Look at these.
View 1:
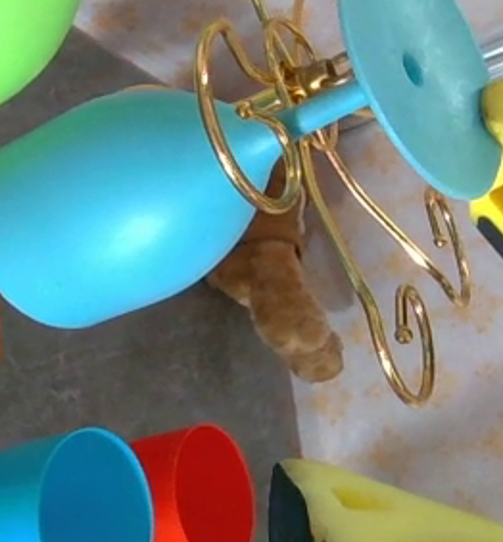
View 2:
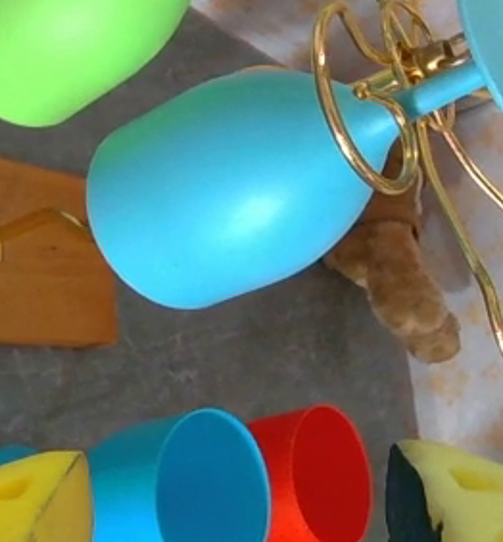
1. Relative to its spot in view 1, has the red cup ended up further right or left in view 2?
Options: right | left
right
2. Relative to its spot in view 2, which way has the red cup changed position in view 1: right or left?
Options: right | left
left
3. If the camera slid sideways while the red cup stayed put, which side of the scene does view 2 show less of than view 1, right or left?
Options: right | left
right
